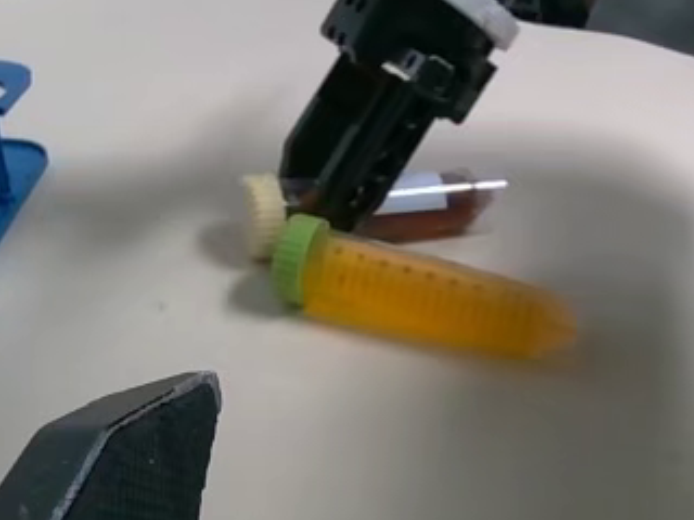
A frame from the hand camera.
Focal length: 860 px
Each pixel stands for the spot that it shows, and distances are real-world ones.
The vector from pixel <361, 9> to pixel <404, 282> has a length of 10.3 centimeters.
Of pixel <20, 282> and pixel <211, 204>, the shallower in depth is pixel <20, 282>.
In this image, the depth of pixel <367, 330> is roughly 31.7 centimeters.
Pixel <356, 172> sits 33.7 centimeters from the camera.
From where the picture was taken, pixel <404, 282> is about 31.0 centimeters away.
Relative to the camera, pixel <300, 319> sits at a depth of 32.0 centimeters.
